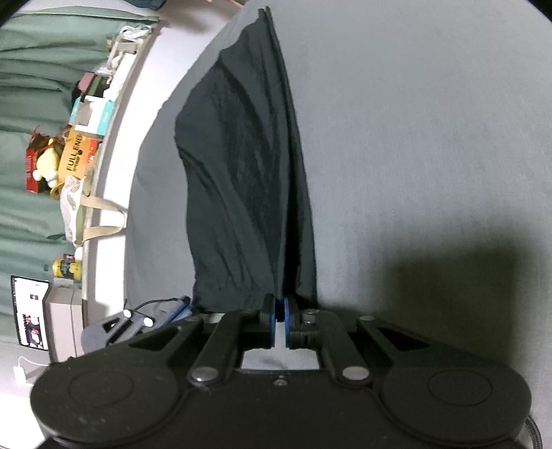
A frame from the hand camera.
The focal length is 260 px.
Query: Point (466, 344) to point (80, 141), how far? Report lengths in millimeters.
Result: 1364
Query: Check whether the distance from the camera to point (391, 254) is below 200 mm. (Y/N)
Result: Y
Query: Depth estimate for point (466, 344), please. Report lengths in millimeters.
Result: 83
Query: Between point (403, 252) and point (391, 254), how far is it? Report lengths in millimeters.
Result: 7
Query: Give an estimate of the distance between point (167, 93) and point (140, 47). Report lengths in millimeters.
Result: 300
Query: What distance is point (80, 141) from the camera at? Report lengths in millimeters.
Result: 855
